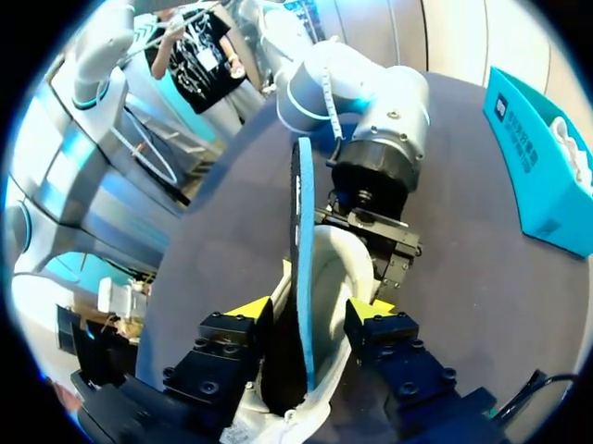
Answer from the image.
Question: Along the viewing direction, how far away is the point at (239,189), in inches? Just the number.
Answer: 13.8

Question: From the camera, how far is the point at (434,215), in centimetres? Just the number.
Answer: 22.6

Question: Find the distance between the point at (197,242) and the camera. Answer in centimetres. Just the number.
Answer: 32.3

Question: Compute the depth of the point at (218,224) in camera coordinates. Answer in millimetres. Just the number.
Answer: 327

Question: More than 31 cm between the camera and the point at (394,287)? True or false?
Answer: false

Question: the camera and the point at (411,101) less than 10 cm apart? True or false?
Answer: false

